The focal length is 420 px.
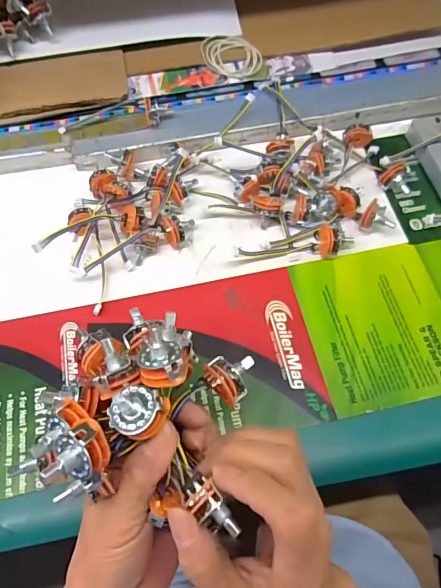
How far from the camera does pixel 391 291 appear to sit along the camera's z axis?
366 mm

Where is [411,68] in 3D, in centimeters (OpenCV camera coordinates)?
(20.5, -24.3, 45.4)

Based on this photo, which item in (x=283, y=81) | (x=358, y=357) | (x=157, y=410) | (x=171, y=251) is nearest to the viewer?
(x=157, y=410)

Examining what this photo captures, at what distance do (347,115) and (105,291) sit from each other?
0.977 ft

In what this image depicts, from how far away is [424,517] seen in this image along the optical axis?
1031 millimetres

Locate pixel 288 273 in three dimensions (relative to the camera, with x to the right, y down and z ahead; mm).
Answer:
(60, -18, 376)

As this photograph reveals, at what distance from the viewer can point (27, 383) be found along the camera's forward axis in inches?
12.96

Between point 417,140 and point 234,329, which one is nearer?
point 234,329

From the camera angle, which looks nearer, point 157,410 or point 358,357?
point 157,410

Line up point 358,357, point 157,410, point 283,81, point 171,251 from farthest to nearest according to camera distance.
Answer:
point 283,81 → point 171,251 → point 358,357 → point 157,410

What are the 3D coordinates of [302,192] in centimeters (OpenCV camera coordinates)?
(7.7, -9.5, 39.7)

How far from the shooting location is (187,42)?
455 millimetres

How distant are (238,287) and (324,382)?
10.7 cm

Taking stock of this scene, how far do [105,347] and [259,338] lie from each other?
158 millimetres

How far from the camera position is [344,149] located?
42.8 cm

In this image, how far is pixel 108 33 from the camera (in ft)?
1.51

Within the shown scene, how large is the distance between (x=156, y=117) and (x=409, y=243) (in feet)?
0.89

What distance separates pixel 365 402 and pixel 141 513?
7.36 inches

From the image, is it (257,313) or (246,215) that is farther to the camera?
(246,215)

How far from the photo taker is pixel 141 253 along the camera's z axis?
38.1 centimetres

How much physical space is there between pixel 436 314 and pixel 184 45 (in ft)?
1.22

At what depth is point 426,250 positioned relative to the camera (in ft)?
1.26

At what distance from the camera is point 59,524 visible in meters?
0.29
